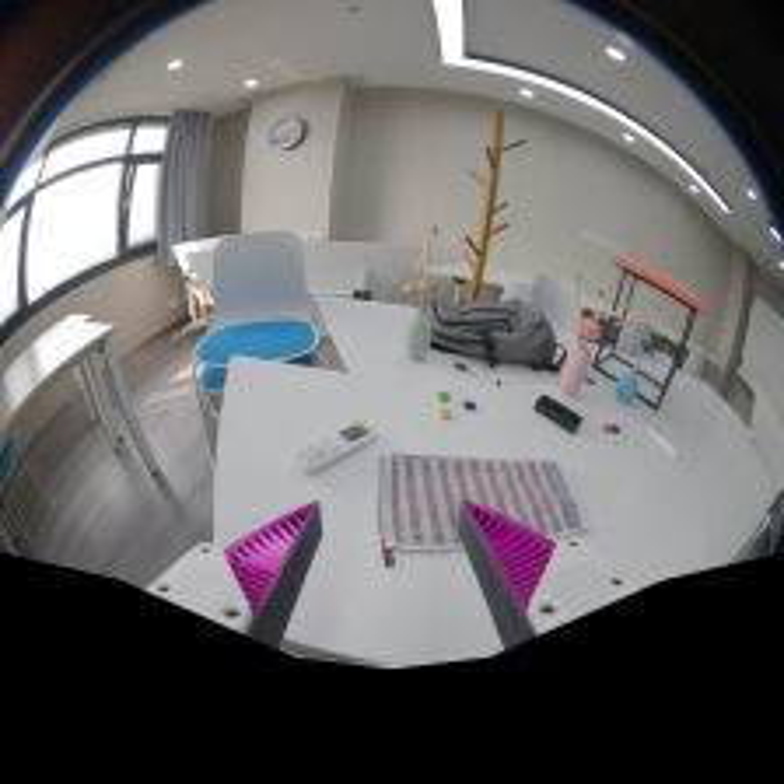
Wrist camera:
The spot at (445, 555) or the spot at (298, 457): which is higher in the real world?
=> The spot at (298, 457) is higher.
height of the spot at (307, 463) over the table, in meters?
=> Its height is 0.026 metres.
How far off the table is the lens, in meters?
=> The camera is at 0.394 metres.
